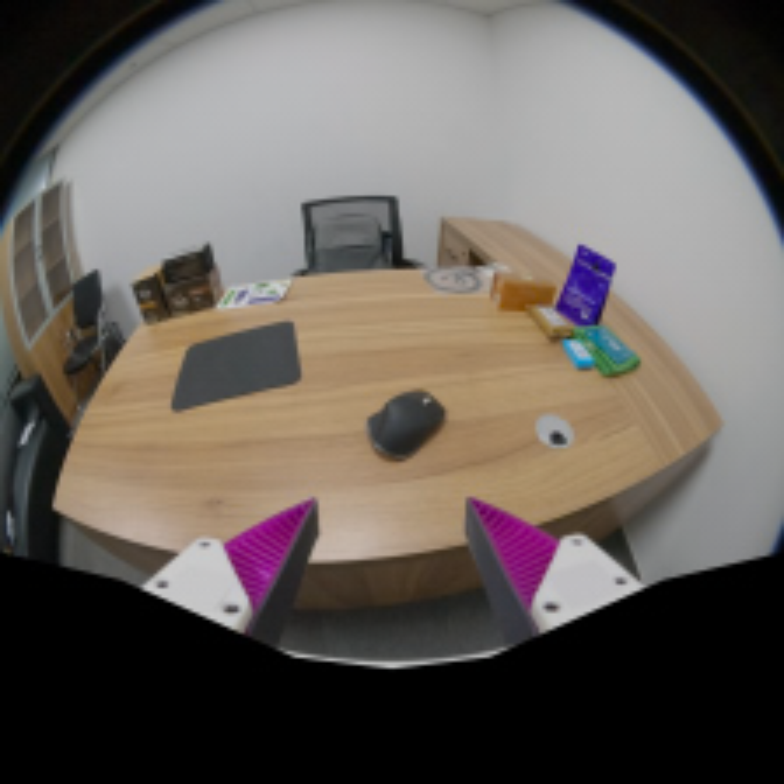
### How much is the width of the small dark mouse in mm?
69 mm

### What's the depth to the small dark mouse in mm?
391 mm

